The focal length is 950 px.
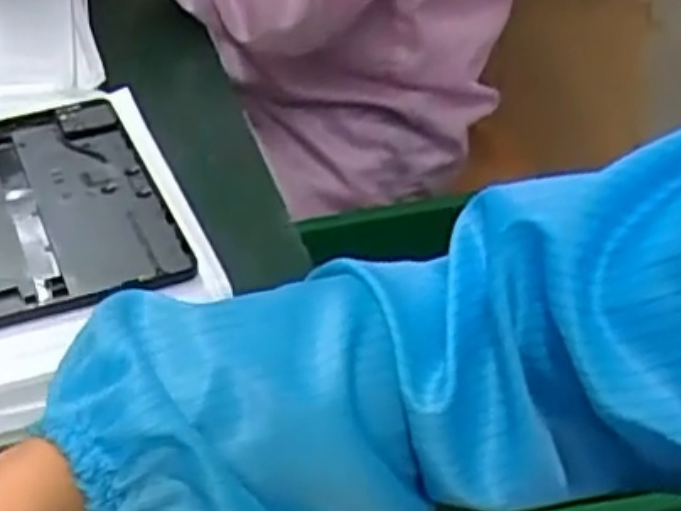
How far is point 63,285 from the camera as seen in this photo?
0.394 meters

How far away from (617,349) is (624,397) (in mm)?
16

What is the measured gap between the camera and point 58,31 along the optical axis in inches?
24.74

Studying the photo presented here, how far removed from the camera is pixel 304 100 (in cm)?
80.2

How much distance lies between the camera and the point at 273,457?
12.91 inches

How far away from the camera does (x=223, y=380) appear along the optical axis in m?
0.319

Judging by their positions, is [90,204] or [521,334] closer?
[521,334]

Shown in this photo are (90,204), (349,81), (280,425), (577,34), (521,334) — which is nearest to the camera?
(280,425)

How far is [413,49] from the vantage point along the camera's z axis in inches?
31.16

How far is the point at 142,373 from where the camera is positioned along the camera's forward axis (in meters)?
0.290

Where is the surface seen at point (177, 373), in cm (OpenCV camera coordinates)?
(-5.6, 4.0, 32.0)

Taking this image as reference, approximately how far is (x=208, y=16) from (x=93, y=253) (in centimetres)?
31.2

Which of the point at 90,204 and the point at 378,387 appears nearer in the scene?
the point at 378,387

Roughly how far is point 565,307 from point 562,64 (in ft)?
4.014

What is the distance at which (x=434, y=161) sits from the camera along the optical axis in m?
0.871

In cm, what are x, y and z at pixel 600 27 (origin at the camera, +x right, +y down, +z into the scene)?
(37.7, -34.0, 152.8)

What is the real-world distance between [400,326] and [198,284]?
9.4 centimetres

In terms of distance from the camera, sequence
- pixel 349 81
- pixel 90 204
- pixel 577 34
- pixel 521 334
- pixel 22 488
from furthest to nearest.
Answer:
pixel 577 34, pixel 349 81, pixel 90 204, pixel 521 334, pixel 22 488

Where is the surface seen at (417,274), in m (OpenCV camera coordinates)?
(0.029, 0.007, 0.393)

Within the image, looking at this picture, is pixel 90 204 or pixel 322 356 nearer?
pixel 322 356

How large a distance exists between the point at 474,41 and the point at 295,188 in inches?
7.41

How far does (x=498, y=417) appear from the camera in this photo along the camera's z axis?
1.233 ft

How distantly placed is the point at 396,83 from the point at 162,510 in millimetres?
550
